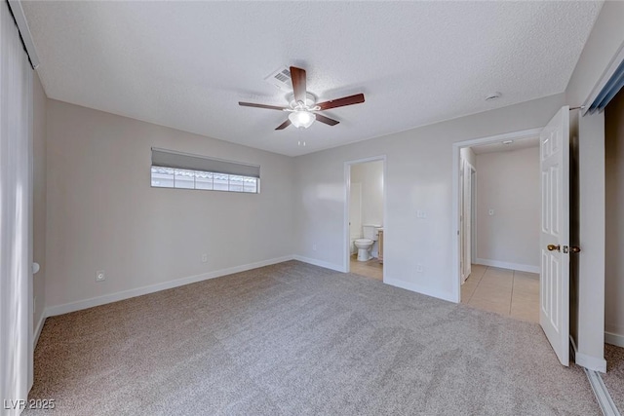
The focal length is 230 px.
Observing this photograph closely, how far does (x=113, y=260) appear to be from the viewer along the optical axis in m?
2.99

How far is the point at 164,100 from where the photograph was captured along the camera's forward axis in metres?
2.60

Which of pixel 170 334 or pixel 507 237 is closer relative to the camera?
pixel 170 334

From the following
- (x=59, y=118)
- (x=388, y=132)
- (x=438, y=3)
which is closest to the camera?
(x=438, y=3)

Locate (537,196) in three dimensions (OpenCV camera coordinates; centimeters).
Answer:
(427, -22, 435)

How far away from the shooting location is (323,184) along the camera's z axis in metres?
4.73

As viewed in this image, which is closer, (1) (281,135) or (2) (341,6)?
(2) (341,6)

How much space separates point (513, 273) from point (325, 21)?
17.2 feet

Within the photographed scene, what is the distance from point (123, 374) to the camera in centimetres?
172

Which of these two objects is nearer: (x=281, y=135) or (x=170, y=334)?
(x=170, y=334)

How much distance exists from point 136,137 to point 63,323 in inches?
91.6

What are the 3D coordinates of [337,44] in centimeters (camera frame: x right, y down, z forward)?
(19, -120, 168)

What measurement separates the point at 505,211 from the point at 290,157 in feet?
15.3

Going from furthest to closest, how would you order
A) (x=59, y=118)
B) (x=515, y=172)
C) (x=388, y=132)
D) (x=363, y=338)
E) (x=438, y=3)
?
(x=515, y=172) > (x=388, y=132) > (x=59, y=118) > (x=363, y=338) > (x=438, y=3)

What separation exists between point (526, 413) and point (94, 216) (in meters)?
4.43

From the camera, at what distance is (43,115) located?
95.3 inches

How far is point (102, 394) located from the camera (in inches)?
61.0

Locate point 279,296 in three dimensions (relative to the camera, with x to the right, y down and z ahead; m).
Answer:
(-0.45, 1.23, 3.18)

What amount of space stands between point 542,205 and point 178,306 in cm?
422

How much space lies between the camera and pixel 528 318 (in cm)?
259

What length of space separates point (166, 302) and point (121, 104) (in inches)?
97.6

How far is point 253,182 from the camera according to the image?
462cm

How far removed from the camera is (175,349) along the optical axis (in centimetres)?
202
